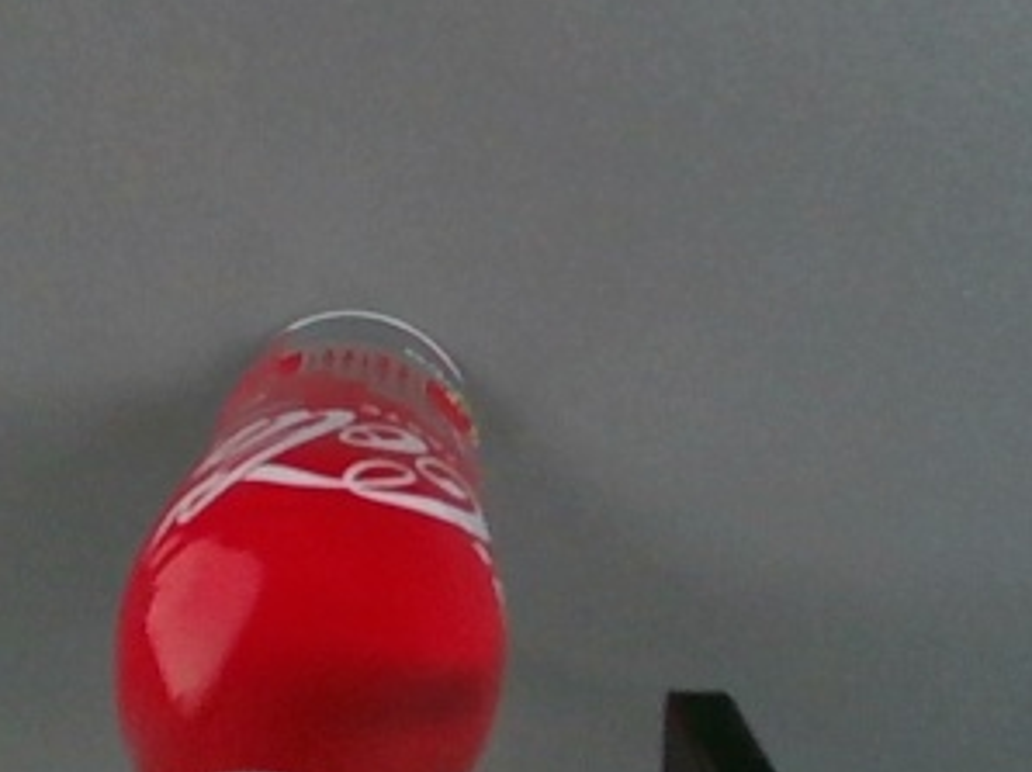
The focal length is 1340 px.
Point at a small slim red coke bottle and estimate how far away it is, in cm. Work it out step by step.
Position in the image: (313, 604)
Endpoints: (120, 687), (484, 738)
Span in pixels = sqrt((484 - 120)^2 + (738 - 687)^2) = 368 px
True span: about 4.3 cm
Depth = focal length * true span / span in pixels = 1340 * 4.3 / 368 = 15.7 cm
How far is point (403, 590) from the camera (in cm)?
15.9
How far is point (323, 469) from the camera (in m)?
0.177
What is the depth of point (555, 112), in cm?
27.4
